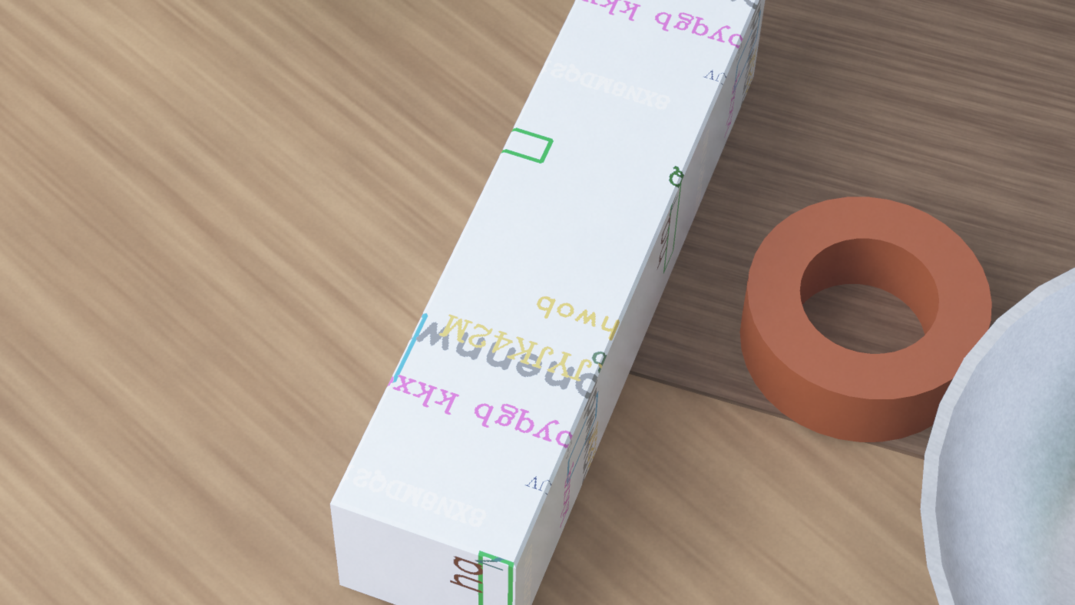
How far is pixel (530, 279) located from pixel (85, 28) in centimeters? Leave out the unit.
Answer:
16.1
So how far away from us is pixel (530, 279) in this picture in centimeters? Leave out the unit.
Answer:
50.5
Tell me the distance between pixel (1051, 562) and pixel (451, 332). Measure in centimeters. Leave out the unit.
Answer:
14.2
